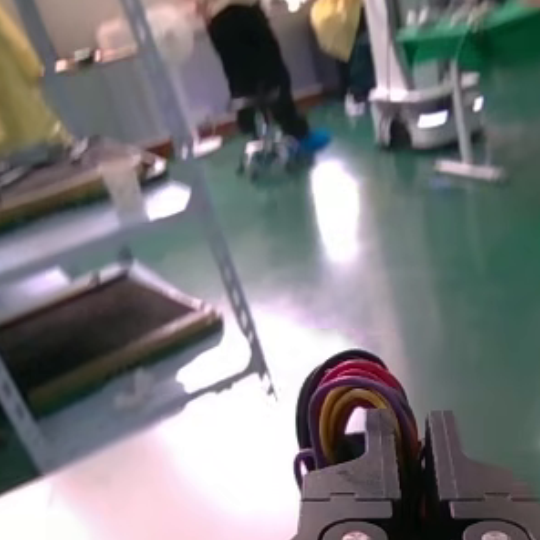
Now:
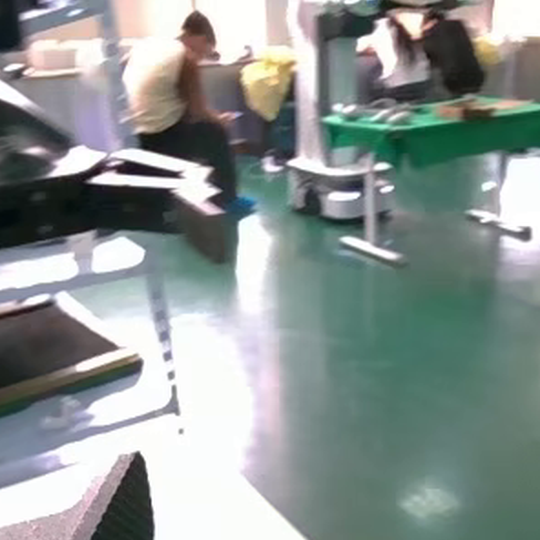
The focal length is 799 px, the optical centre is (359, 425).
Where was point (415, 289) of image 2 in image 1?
[522, 206]
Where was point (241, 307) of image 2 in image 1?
[331, 254]
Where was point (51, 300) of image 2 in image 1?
[125, 272]
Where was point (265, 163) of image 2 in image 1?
[346, 103]
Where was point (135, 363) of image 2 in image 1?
[214, 324]
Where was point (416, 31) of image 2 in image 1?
out of view
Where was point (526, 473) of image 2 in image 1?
out of view
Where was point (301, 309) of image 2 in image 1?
[399, 247]
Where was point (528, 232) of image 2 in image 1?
out of view
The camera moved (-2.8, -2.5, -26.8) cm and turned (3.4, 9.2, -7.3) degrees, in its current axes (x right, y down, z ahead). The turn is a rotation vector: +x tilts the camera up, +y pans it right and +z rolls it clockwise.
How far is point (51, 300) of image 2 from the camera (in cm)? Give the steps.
Match in image 1: (125, 272)
Lens distortion: small
With the camera's turn undone = (125, 272) rotated by (-3.4, -9.2, 7.3) degrees = (1, 275)
Parallax in x = 1 − 51 = -50 px
Pixels from centre = 1 − 359 = -358 px
Depth = (focal length × move right − pixels from centre × move ahead) ÷ parallax = (799 × (-2.8) − (-358) × (-26.8)) ÷ (-50) = (-2237.2 − 9594.4) ÷ (-50) = -11831.6 ÷ (-50) = 236.6 cm
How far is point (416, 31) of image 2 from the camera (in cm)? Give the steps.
Match in image 1: out of view, so can't triangulate
Depth ≈ 769.9 cm
